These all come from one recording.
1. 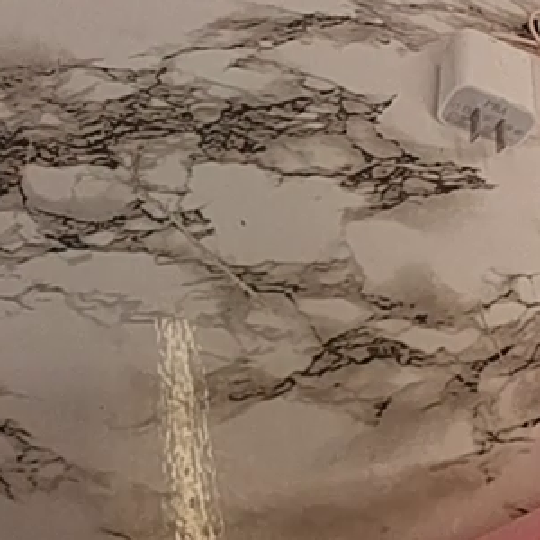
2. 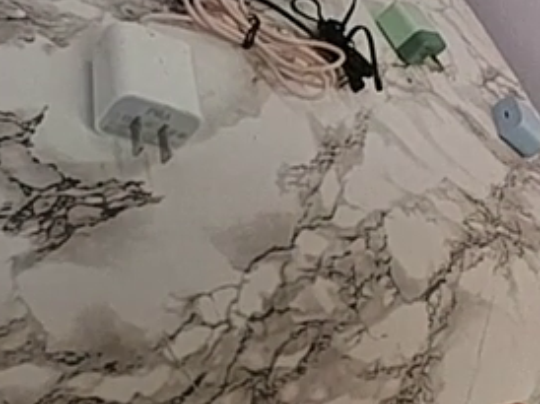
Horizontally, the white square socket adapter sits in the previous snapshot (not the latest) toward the right.
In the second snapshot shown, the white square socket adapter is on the left.
